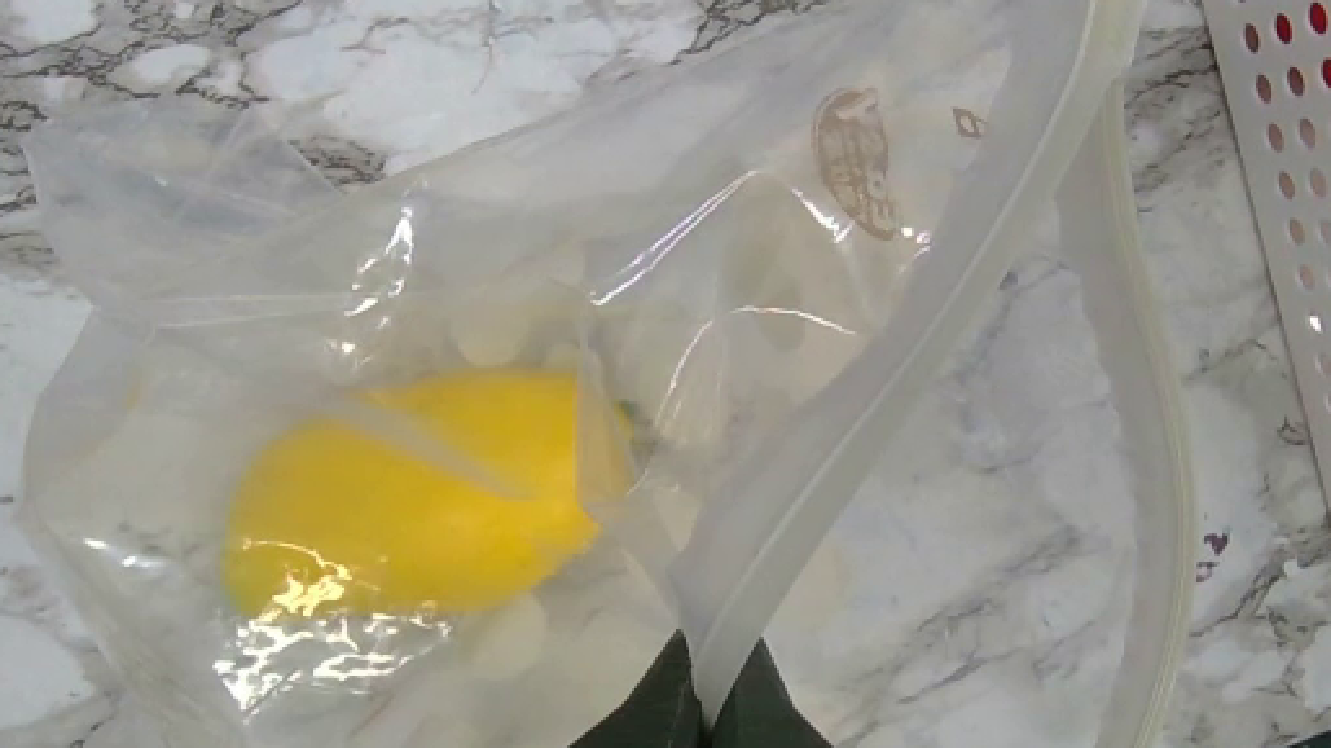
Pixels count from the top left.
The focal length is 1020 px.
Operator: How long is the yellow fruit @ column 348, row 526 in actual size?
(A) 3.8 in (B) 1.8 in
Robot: A
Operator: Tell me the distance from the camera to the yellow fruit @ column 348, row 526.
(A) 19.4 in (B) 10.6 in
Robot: B
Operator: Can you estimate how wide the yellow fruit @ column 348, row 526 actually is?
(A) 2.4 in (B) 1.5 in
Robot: A
